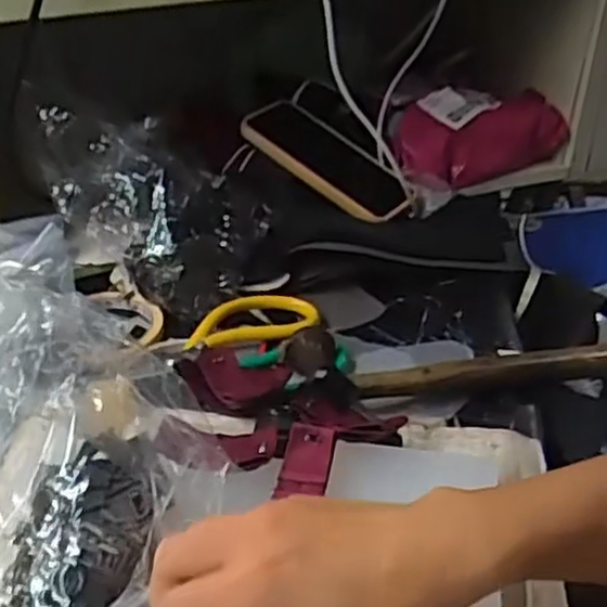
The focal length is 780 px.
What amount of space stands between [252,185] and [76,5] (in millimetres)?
202

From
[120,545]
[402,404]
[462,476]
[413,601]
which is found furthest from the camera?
[402,404]

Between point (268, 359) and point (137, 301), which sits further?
point (137, 301)

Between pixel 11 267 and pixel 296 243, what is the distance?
0.22 metres

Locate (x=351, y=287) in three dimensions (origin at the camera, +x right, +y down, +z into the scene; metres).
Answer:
(0.039, -0.012, 0.643)

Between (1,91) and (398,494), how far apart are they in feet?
1.36

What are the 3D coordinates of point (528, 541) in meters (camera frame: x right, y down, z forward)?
(0.086, 0.091, 0.298)

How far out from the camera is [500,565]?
0.955ft

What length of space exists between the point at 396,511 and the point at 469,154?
52.7 cm

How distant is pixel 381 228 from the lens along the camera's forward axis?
678 mm

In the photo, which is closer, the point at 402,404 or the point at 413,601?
the point at 413,601

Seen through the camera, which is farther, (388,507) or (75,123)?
(75,123)

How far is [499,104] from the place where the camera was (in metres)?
0.79

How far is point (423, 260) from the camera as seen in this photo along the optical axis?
2.123ft

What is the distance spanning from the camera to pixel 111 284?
2.117 feet

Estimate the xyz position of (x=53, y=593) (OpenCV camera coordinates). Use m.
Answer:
(-0.101, 0.117, 0.303)

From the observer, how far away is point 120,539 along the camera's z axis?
0.35 m

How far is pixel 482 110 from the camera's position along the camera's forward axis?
30.43 inches

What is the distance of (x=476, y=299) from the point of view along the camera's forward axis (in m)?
0.66

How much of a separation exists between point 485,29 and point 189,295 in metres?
0.47

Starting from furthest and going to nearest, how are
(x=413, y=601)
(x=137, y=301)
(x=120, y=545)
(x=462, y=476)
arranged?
(x=137, y=301)
(x=462, y=476)
(x=120, y=545)
(x=413, y=601)

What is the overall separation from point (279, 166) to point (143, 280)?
17.3 centimetres

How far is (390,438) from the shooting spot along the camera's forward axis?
438 millimetres
